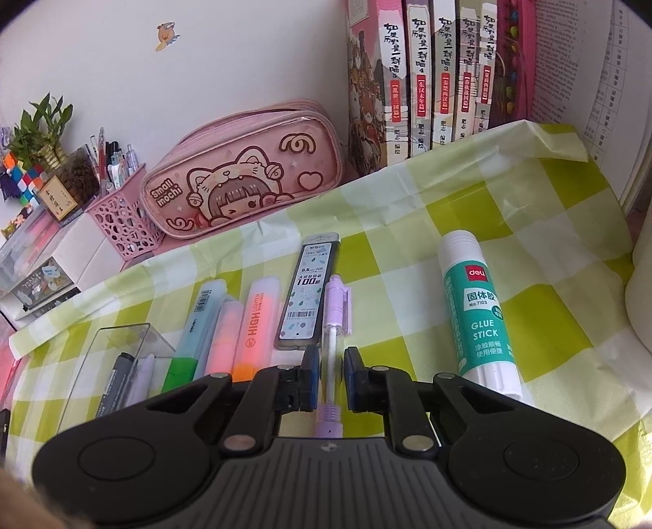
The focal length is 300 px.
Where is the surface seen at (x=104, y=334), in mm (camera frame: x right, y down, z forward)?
(-244, 56, 261)

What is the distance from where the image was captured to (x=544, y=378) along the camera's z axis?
12.7 cm

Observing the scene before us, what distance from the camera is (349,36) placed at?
0.24 meters

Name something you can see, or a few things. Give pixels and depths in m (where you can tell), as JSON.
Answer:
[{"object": "lead refill case", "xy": [309, 296], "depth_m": 0.211}, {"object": "purple-and-white pen", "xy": [335, 309]}, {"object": "glue stick", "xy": [476, 318], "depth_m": 0.138}]

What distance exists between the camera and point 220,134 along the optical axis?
0.843ft

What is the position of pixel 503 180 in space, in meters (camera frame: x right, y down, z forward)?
(0.143, -0.085, 0.211)

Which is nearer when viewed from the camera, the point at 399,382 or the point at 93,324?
the point at 399,382

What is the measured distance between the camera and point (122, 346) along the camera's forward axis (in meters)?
0.24

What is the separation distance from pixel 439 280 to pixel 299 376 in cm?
13.1

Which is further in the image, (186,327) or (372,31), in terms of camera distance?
(186,327)

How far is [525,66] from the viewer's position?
0.19 m

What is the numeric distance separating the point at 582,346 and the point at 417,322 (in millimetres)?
106

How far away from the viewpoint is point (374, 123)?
218 millimetres

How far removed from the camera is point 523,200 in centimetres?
20.4

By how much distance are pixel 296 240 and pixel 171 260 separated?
0.424ft

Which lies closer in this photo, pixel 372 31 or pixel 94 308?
pixel 372 31

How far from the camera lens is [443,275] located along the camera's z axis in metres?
0.18

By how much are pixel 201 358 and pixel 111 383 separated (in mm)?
90
